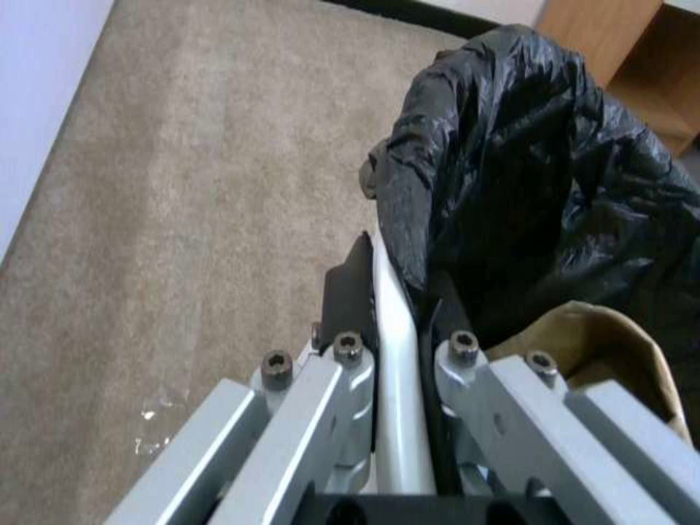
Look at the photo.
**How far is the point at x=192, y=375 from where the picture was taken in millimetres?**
roughly 438mm

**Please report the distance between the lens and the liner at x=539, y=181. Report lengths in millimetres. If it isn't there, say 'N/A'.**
roughly 183mm

